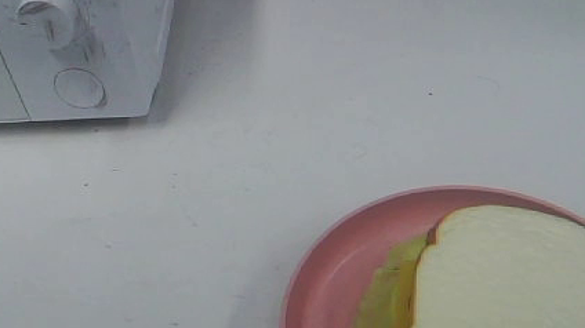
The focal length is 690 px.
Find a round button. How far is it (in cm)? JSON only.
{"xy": [79, 87], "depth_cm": 50.3}
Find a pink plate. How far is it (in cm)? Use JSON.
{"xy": [327, 287], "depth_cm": 41.7}
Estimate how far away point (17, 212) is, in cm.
49.5
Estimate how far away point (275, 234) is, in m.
0.463
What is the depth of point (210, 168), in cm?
50.7
